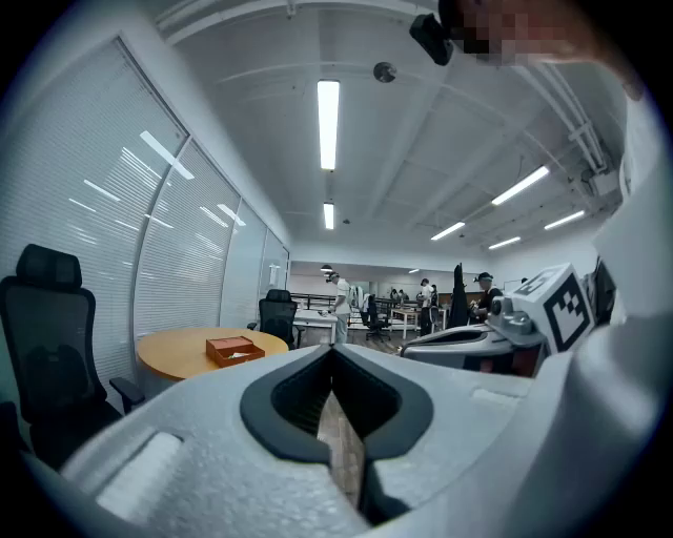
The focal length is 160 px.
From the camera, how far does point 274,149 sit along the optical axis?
7.889 feet

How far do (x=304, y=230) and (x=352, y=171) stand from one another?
2801 millimetres

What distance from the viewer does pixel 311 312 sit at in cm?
292.4

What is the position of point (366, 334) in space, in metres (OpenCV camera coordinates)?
(0.879, 1.893, 4.176)

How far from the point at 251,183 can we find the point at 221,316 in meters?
2.081

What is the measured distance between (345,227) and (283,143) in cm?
349.0

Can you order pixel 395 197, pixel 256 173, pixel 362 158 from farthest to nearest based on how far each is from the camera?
pixel 395 197, pixel 362 158, pixel 256 173

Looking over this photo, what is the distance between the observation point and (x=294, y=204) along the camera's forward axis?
419.1cm

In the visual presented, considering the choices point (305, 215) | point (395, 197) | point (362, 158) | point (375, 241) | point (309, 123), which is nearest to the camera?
point (309, 123)

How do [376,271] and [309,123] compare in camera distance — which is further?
[376,271]

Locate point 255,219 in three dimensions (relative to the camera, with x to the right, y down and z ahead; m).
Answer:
(-1.392, -0.838, 2.535)

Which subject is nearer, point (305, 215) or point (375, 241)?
point (305, 215)

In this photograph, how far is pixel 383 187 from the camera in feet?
11.606

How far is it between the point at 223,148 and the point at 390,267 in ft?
17.843

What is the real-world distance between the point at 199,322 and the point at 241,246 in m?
1.242

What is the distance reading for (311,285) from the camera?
570.2 centimetres

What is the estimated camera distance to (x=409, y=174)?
3040mm

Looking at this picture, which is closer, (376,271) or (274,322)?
(274,322)

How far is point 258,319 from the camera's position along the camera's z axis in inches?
113.63

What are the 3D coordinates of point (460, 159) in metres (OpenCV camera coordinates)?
(2.483, -2.147, 2.295)

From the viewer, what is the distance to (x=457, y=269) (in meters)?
2.216

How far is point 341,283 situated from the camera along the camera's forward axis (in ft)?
9.265

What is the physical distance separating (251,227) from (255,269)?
2.471ft
